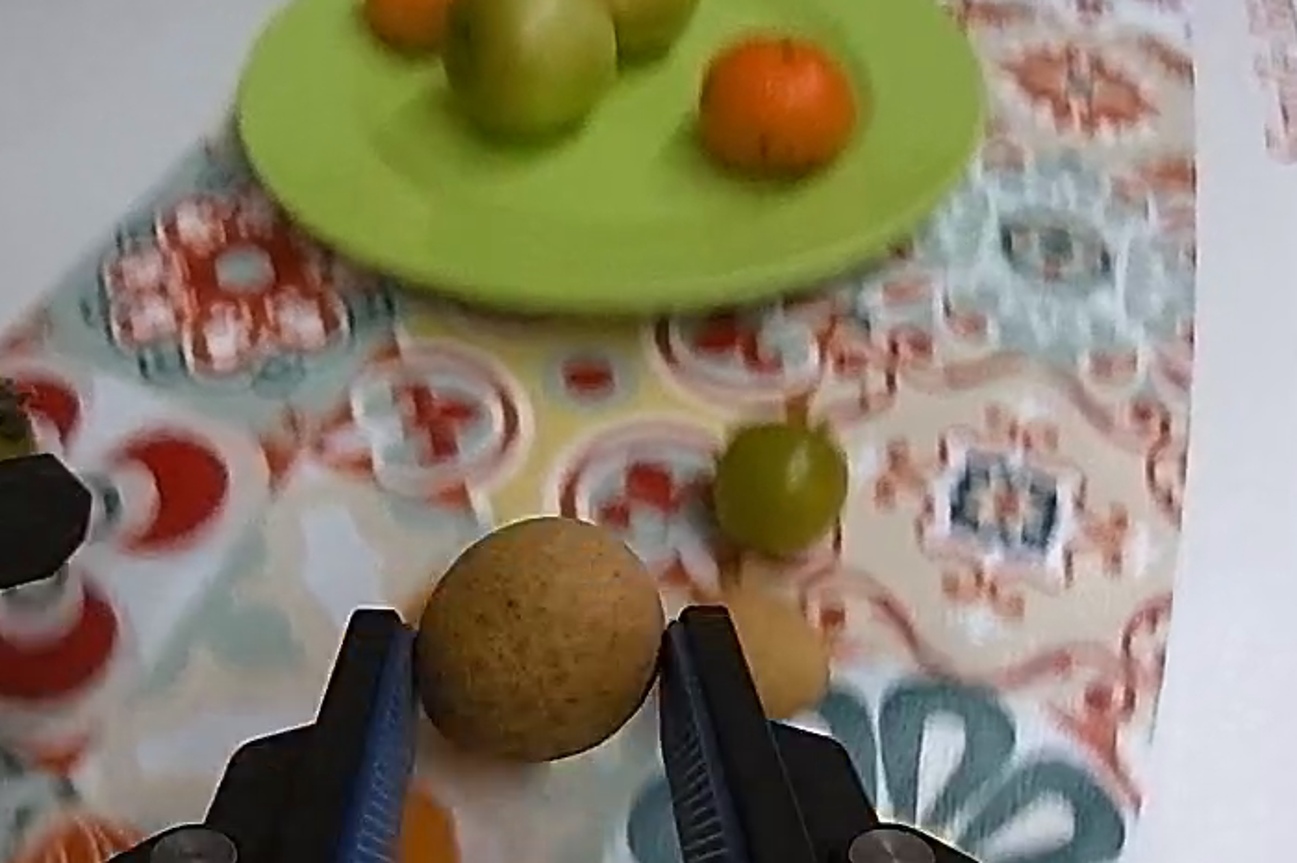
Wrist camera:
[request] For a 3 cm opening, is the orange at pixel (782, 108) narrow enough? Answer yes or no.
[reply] no
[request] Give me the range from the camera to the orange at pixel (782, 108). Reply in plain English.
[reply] Measured from the camera, the orange at pixel (782, 108) is 28.7 cm away.
